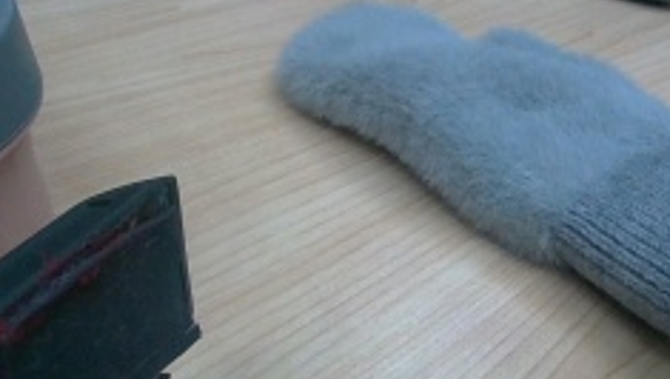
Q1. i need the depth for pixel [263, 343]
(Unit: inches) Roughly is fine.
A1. 7 inches

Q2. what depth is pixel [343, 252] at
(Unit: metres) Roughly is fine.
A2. 0.19 metres

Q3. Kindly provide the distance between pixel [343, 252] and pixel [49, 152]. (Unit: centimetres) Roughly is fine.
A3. 12 centimetres

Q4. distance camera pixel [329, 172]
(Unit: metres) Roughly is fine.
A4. 0.23 metres

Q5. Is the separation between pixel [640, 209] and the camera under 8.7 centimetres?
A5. nope

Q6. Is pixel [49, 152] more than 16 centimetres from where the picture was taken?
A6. yep

